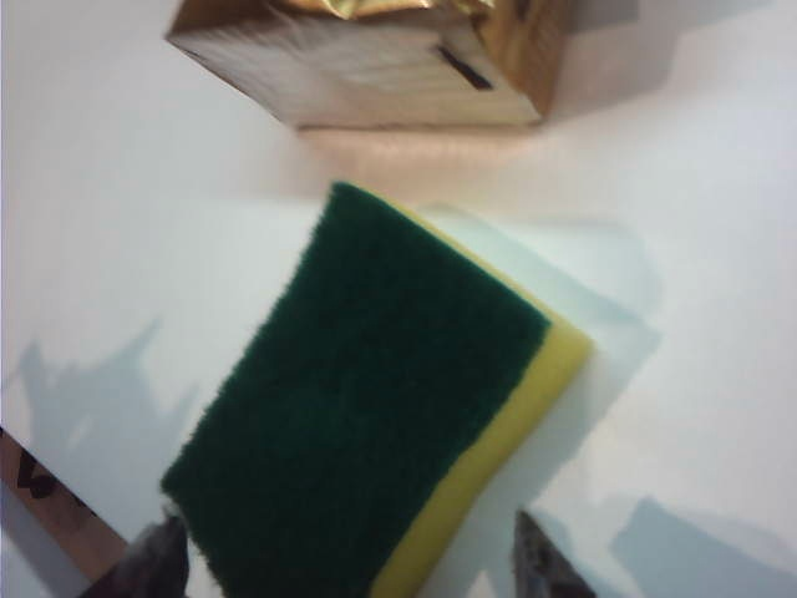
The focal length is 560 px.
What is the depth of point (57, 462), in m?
0.262
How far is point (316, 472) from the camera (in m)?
0.132
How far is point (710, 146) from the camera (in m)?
0.119
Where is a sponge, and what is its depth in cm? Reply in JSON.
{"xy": [402, 366], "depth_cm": 12.3}
